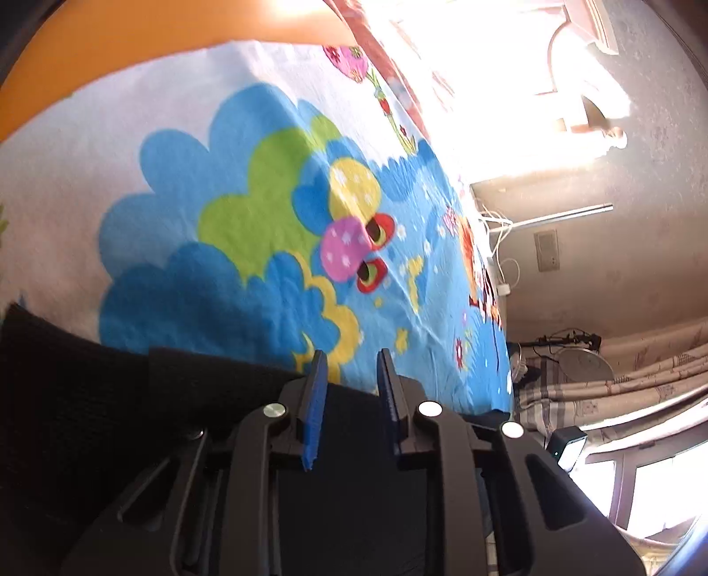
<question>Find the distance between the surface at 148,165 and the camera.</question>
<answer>Approximately 7.9 cm.</answer>
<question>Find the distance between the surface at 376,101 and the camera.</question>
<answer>Approximately 26.8 cm.</answer>
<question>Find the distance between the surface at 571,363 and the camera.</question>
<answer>Approximately 85.6 cm.</answer>
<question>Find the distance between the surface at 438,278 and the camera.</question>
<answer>Approximately 30.2 cm.</answer>
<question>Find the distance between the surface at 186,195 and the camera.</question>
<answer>Approximately 9.6 cm.</answer>
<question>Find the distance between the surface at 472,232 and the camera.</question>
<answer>Approximately 47.0 cm.</answer>
